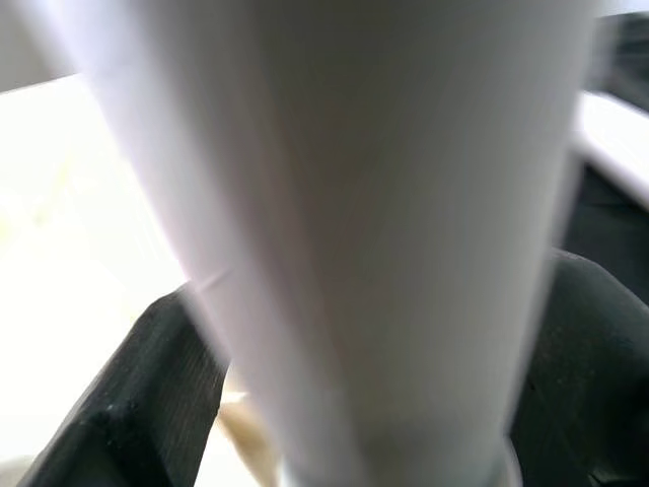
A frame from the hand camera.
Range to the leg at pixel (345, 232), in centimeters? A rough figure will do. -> roughly 5 cm
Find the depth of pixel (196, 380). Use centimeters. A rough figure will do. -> roughly 7 cm
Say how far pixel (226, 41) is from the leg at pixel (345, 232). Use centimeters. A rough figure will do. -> roughly 2 cm
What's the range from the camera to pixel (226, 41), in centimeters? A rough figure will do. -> roughly 4 cm
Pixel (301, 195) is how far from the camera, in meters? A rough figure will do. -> roughly 0.05 m
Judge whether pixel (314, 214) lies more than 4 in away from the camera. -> no
